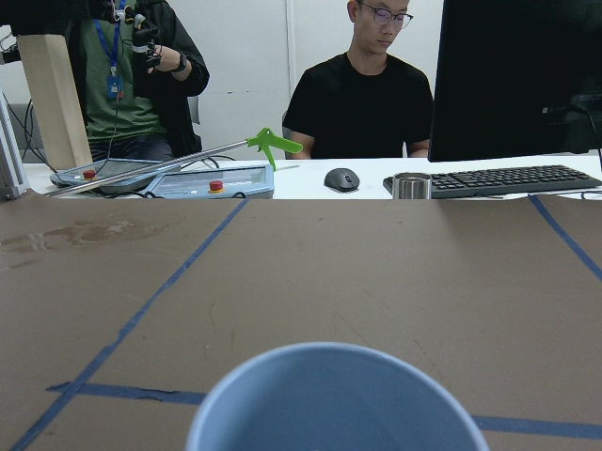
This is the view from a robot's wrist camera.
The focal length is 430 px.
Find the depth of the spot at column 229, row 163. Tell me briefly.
Maybe 127.4 cm.

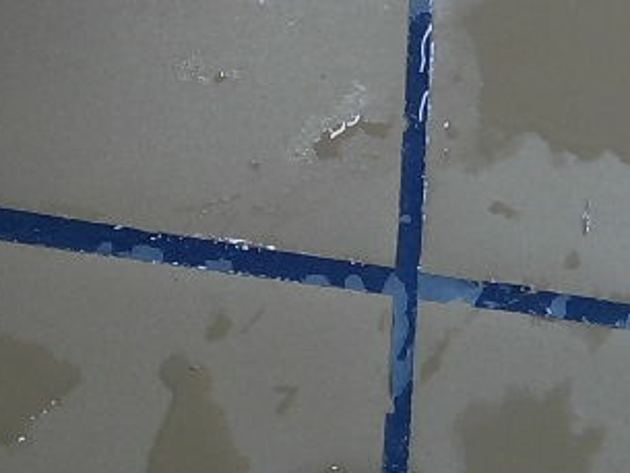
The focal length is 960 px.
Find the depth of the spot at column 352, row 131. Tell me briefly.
Maybe 34.6 cm.

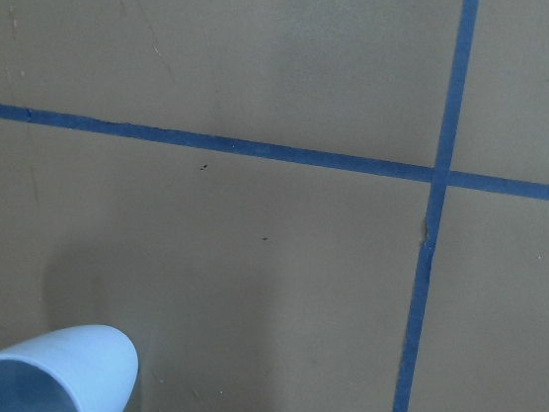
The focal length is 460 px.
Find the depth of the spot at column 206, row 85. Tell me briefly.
Maybe 31.2 cm.

